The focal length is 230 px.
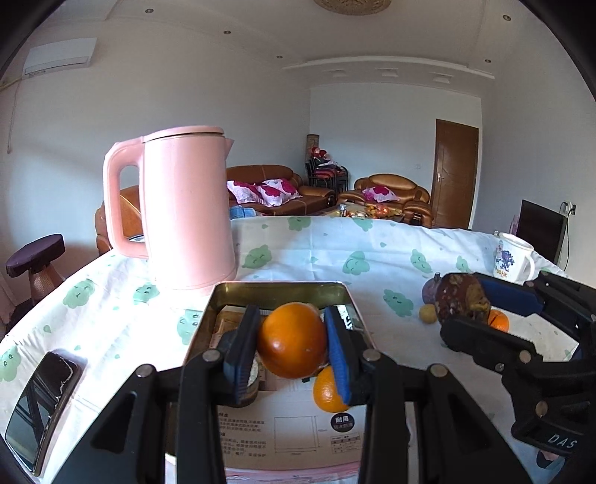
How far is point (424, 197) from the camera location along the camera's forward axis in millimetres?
3325

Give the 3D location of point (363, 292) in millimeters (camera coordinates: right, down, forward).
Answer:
(106, 55, 322)

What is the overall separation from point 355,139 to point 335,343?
15.443 feet

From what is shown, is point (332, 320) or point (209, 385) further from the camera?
point (332, 320)

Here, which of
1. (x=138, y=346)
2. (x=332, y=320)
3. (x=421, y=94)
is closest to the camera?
(x=332, y=320)

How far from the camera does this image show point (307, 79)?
3.67 m

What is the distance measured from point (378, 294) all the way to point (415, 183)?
13.932ft

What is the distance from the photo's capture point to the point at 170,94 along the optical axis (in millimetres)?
1831

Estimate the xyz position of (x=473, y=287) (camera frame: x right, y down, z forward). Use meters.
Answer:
(0.098, 0.018, 0.094)

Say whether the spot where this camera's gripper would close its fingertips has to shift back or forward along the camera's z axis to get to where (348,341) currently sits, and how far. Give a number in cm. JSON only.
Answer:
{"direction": "back", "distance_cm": 4.4}

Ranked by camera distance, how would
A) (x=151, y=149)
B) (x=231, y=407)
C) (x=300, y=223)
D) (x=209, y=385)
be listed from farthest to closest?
(x=300, y=223), (x=151, y=149), (x=231, y=407), (x=209, y=385)

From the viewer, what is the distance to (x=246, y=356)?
0.08 metres

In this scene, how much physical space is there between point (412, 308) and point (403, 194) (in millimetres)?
3692

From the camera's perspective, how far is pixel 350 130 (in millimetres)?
3974

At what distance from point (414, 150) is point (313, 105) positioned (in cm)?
230.9

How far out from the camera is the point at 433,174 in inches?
135.97

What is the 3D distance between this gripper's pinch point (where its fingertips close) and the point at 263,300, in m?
0.14

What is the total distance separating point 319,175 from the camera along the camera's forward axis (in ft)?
13.13

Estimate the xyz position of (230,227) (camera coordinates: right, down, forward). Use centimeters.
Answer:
(-9.4, -4.2, 33.6)

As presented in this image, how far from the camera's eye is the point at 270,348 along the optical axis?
0.10 m

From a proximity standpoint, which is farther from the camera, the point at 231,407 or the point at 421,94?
the point at 421,94

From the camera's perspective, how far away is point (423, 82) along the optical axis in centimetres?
275.6

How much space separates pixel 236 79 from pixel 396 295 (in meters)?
3.53

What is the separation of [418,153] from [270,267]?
14.278ft

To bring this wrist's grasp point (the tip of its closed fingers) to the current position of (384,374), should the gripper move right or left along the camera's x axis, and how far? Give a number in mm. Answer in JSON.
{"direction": "right", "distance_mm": 32}

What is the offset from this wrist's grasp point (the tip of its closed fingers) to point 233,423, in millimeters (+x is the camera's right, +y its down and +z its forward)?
(-45, 96, 6)

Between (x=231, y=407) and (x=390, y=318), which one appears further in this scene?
(x=390, y=318)
